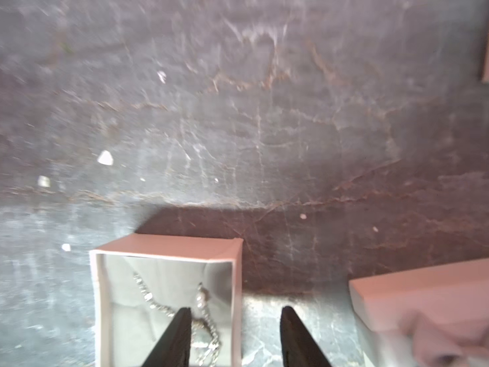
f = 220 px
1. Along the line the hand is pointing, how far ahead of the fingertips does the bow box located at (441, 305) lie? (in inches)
about 0.3 in
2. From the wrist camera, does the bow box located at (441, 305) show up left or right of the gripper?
right
